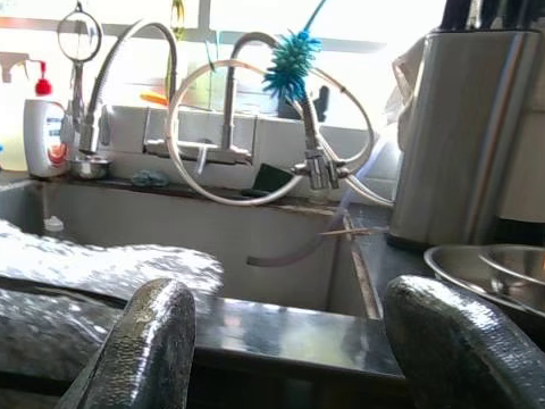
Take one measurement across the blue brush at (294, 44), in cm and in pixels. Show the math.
Actual span: about 4.8 cm
Edge pixels: (281, 40), (317, 52)
Apparent span = sqrt((317 - 281)^2 + (52 - 40)^2) = 38 px
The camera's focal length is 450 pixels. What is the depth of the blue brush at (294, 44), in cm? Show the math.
Depth = focal length * actual span / apparent span = 450 * 4.8 / 38 = 56.8 cm
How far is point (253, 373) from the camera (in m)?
0.280
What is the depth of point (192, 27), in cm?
76.9
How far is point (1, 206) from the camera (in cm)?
71.1
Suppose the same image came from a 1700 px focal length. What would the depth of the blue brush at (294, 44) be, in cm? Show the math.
Depth = focal length * actual span / apparent span = 1700 * 4.8 / 38 = 214.7 cm
